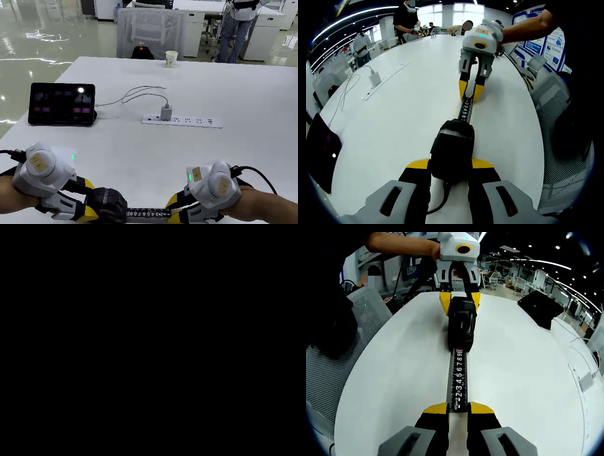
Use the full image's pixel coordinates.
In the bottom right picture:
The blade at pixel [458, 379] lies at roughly 5.5 inches from the camera.
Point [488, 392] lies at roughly 5.5 inches from the camera.
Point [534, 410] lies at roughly 4.2 inches from the camera.
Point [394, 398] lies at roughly 4.9 inches from the camera.
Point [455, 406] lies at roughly 4.4 inches from the camera.
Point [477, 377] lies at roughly 6.2 inches from the camera.
